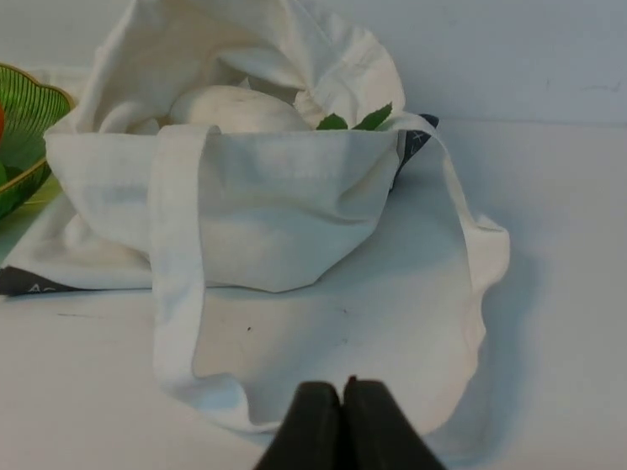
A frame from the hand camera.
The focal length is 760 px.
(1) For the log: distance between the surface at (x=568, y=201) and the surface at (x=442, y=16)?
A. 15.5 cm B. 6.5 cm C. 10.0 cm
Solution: A
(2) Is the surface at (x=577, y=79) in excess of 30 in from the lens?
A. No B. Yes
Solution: A
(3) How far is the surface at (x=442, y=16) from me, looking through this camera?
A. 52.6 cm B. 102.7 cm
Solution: A
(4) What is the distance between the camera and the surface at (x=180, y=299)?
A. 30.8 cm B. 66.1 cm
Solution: A
